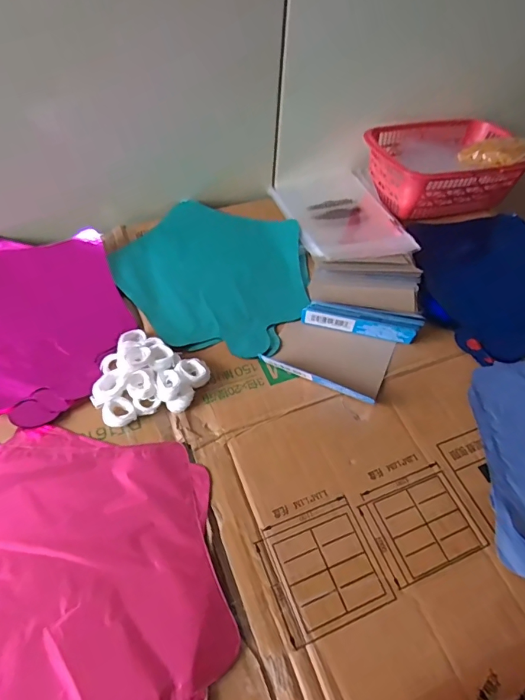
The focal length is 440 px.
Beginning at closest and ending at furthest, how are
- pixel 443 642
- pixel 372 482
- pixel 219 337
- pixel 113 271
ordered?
pixel 443 642 < pixel 372 482 < pixel 219 337 < pixel 113 271

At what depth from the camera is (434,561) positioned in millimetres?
342

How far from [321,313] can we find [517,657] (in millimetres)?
316

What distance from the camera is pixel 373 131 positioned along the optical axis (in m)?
0.63

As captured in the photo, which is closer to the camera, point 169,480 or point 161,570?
point 161,570

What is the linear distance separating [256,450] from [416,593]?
0.16 meters

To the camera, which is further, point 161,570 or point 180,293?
point 180,293

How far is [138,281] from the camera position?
1.661 feet

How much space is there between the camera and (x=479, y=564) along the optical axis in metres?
0.34

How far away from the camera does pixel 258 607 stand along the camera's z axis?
31.6cm

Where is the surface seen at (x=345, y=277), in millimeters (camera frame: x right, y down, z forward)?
(97, -85, 521)

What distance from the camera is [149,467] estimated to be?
0.37 metres

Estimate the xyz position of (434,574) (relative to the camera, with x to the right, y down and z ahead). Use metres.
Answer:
(0.131, 0.171, 0.338)

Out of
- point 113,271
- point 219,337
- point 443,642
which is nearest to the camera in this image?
point 443,642

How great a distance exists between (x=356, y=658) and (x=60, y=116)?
770 millimetres

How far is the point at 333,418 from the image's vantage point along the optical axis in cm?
40.6

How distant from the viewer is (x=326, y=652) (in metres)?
0.30

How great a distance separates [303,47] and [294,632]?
604mm

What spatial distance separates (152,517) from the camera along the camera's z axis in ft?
1.13

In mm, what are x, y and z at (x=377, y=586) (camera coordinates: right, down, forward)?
(86, 176, 331)

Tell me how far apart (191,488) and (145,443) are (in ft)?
0.20

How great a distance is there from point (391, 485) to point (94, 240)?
1.392 ft
